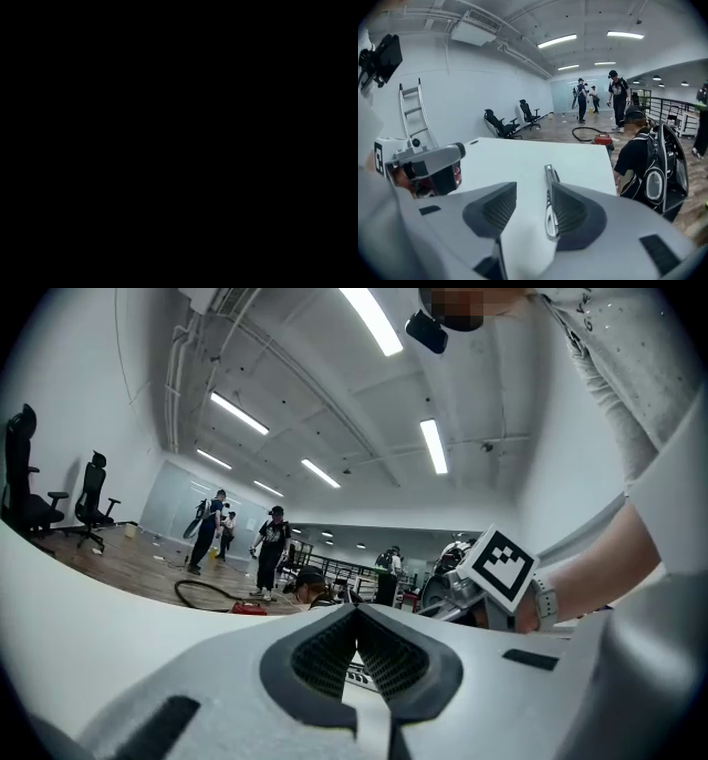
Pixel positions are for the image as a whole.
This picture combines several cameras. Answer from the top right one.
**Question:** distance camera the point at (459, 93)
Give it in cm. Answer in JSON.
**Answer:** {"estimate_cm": 160}

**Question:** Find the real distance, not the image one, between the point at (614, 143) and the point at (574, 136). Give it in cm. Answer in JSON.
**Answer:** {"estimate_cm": 106}

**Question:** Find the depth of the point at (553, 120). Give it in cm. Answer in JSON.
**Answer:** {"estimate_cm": 457}

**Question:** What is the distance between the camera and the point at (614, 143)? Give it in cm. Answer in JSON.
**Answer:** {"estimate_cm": 174}

